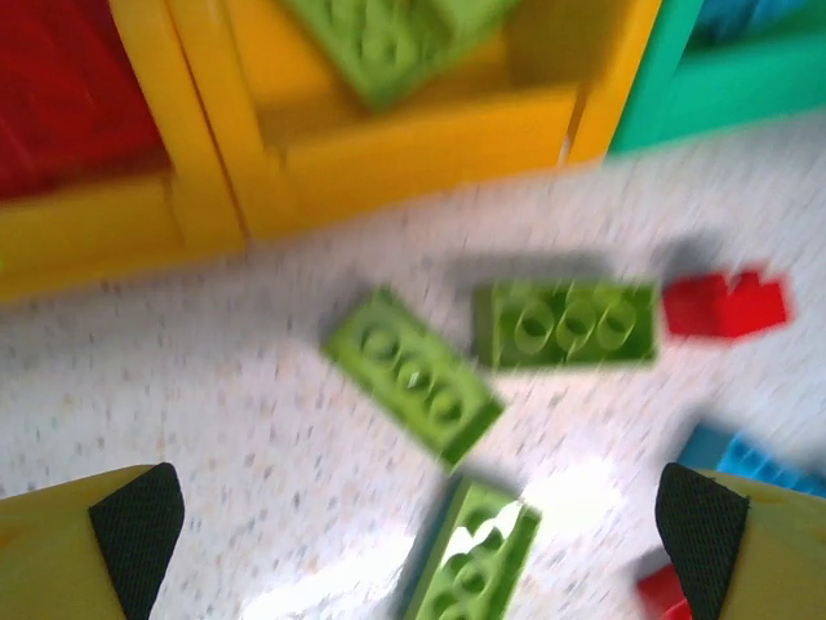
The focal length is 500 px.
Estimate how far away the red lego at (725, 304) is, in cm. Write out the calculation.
Real size ≈ 2.5 cm
Edge pixels: (721, 271), (731, 339)
Size in the image = √((731 − 721)² + (339 − 271)²) = 69 px
Depth = focal length × real size ÷ size in the image = 500 × 2.5 ÷ 69 = 18.1 cm
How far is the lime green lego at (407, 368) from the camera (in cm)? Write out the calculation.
Real size ≈ 6.2 cm
Edge pixels: (351, 316), (480, 436)
Size in the image = √((480 − 351)² + (436 − 316)²) = 176 px
Depth = focal length × real size ÷ size in the image = 500 × 6.2 ÷ 176 = 17.6 cm
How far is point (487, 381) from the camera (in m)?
0.193
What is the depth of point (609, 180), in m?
0.205
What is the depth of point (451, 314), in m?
0.190
